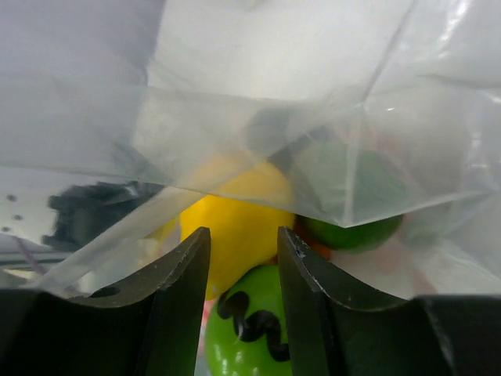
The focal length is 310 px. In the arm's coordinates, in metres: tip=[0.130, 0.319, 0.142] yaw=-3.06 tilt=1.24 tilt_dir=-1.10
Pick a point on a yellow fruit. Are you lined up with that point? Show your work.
Yellow fruit: pixel (235, 215)
Going straight down, the gripper lands at: (266, 233)
Gap right in the picture ≈ -0.011 m
Gap up in the picture ≈ 0.010 m
Picture right, in the arm's axes = (cos(yaw), sin(yaw)) = (cos(-3.06), sin(-3.06)) = (-0.997, -0.082)
Picture up, in the arm's axes = (-sin(yaw), cos(yaw)) = (0.082, -0.997)
Move = gap right * picture right + gap up * picture up = -0.011 * (-0.997, -0.082) + 0.010 * (0.082, -0.997) = (0.012, -0.009) m
Target = tip + move = (0.130, 0.319) + (0.012, -0.009) = (0.142, 0.310) m
Distance to move = sqrt(0.012^2 + (-0.009)^2) = 0.015 m
Lined up (within 0.02 m)? 0.015 < 0.02, so yes
